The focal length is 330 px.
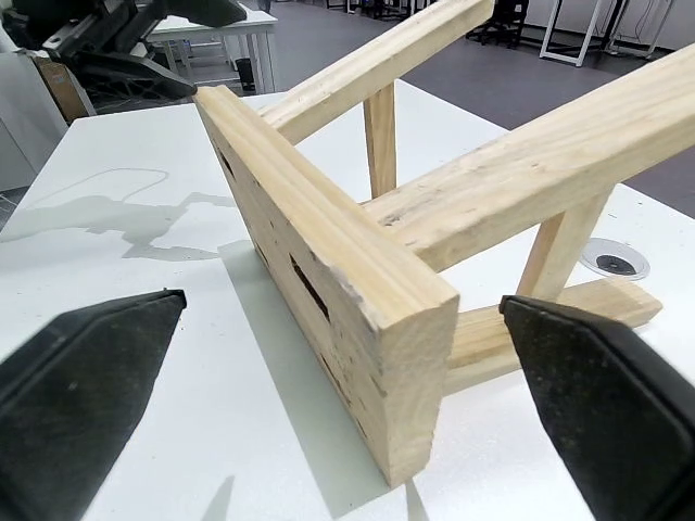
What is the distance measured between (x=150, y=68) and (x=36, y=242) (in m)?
0.238

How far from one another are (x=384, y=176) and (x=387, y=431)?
0.703 feet

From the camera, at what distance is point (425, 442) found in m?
0.143

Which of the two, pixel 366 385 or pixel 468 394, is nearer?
pixel 366 385

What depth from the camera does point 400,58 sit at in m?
0.210

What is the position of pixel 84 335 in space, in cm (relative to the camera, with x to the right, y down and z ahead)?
(-4.9, 1.1, 6.2)

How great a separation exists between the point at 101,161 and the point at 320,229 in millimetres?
543

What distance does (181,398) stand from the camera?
0.207 m

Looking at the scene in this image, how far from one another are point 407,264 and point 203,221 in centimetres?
32.3

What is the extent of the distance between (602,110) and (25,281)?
42.8 centimetres

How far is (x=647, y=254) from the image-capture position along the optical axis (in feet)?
0.952

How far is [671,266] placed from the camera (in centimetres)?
27.8

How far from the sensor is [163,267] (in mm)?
303

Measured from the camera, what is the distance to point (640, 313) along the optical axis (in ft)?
0.752

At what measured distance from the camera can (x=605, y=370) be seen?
61 mm

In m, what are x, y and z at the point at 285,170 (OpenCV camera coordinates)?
(-0.026, -0.046, 0.139)

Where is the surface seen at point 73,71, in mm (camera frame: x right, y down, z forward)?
(-201, -154, 240)

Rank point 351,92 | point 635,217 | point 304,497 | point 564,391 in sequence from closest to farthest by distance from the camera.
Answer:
point 564,391
point 304,497
point 351,92
point 635,217

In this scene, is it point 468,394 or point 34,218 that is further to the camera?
point 34,218

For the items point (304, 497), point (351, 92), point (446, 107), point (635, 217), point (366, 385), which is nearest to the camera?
point (366, 385)

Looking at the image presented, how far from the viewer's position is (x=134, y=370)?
0.248 feet

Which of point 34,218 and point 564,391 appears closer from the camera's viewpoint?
point 564,391

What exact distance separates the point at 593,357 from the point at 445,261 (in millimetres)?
57
